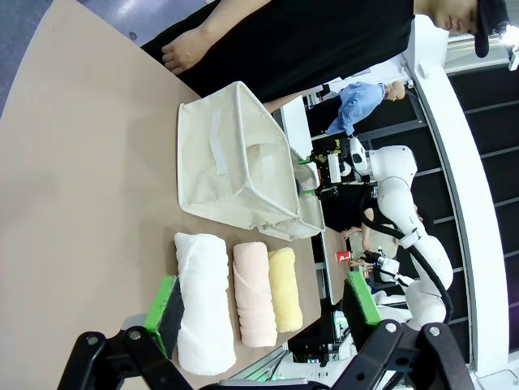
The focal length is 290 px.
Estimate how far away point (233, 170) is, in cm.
46.4
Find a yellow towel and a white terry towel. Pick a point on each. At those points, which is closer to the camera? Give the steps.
Yellow towel: at (281, 272), depth ≈ 70.7 cm
White terry towel: at (206, 336), depth ≈ 36.7 cm
Comparison: 36.7 < 70.7
Answer: white terry towel
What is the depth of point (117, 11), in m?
1.373
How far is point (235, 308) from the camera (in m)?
0.568
